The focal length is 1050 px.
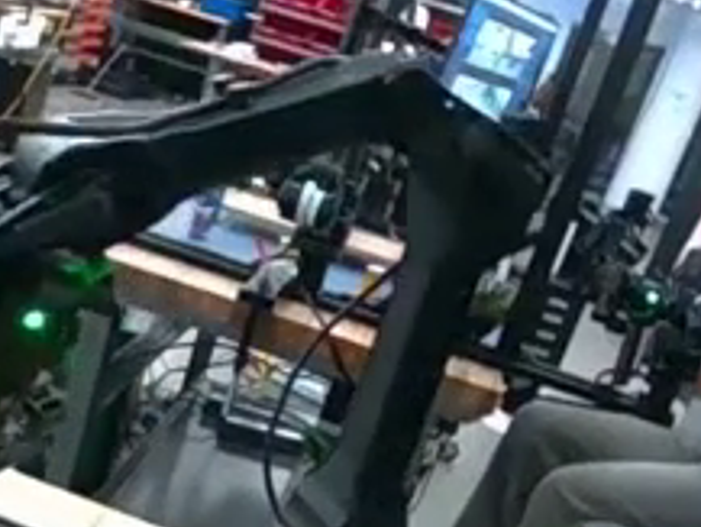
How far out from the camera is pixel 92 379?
2028 mm

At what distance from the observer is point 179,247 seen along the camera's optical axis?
1.912 m

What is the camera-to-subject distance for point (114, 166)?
20.49 inches

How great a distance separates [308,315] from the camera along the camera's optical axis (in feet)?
5.867

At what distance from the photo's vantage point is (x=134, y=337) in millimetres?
2211

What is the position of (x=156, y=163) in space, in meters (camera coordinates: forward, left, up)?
(0.532, 0.100, 0.050)

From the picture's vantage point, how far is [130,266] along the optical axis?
5.922 feet

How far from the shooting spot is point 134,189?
526mm

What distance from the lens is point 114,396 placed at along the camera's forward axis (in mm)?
2220

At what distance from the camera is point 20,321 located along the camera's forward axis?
1.626 feet
